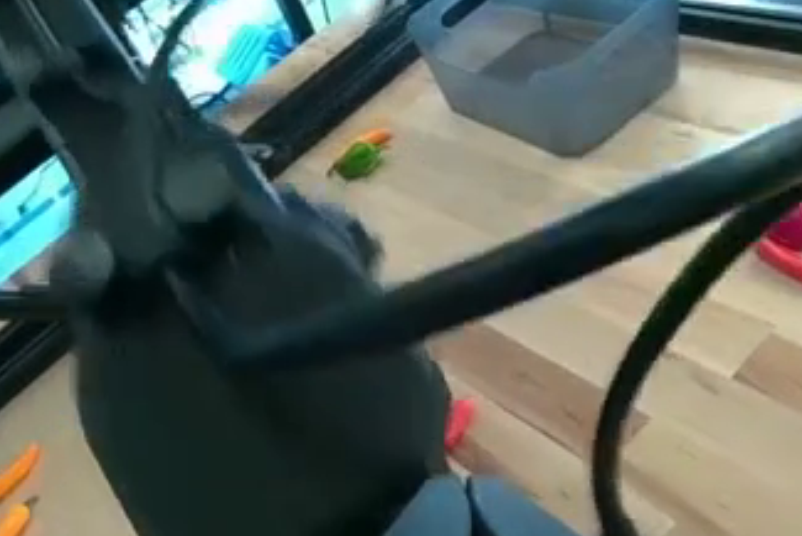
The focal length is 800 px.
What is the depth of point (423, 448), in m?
0.14
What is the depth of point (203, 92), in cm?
286.4
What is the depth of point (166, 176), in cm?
15.7
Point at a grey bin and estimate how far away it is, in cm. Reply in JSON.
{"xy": [558, 28], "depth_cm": 72.6}
